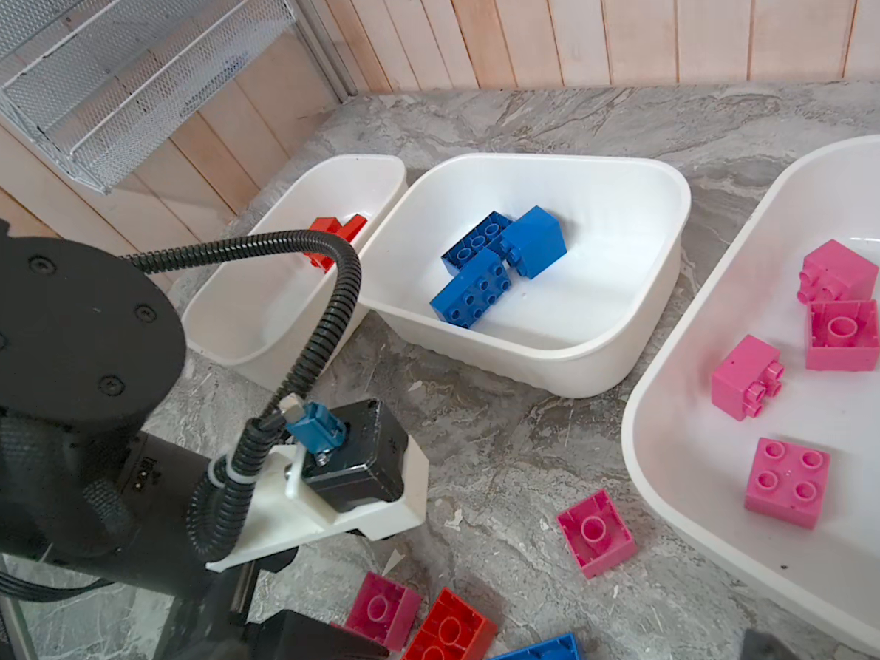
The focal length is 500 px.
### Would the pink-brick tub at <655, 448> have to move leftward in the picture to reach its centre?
yes

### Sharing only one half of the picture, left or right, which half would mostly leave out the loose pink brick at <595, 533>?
left

